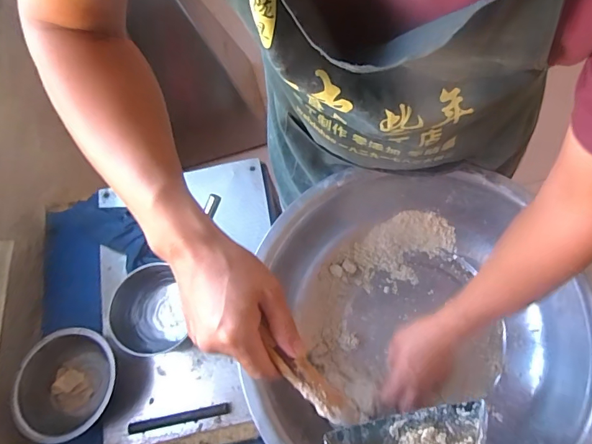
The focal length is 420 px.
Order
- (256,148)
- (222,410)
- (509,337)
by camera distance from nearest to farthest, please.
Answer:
(509,337)
(222,410)
(256,148)

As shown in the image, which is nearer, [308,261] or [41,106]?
[308,261]

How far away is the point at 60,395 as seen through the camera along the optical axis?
0.851 metres

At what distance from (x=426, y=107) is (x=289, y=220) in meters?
0.276

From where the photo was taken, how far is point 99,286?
35.85 inches

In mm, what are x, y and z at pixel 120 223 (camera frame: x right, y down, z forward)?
(-360, 1, 926)

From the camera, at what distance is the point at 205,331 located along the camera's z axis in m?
0.342

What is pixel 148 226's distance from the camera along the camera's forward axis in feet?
1.183

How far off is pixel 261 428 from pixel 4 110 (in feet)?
2.986

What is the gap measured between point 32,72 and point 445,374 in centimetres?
113.9

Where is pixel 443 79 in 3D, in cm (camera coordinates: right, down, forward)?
(12.6, -12.2, 34.2)

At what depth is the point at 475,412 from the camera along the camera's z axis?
41.3 cm

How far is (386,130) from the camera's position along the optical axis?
363mm

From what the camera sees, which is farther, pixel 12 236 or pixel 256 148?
pixel 256 148

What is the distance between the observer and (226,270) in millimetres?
341

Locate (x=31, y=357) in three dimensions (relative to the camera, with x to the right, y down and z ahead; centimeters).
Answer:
(-47.6, 24.7, 83.2)

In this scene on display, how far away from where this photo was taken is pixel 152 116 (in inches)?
15.66

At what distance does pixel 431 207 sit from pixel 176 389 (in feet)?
1.936

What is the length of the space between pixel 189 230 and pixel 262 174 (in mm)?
617

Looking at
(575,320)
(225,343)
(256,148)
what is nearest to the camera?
(225,343)

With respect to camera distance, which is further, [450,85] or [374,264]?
[374,264]

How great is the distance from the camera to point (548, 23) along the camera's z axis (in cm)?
22.3

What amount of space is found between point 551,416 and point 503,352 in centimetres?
11.2
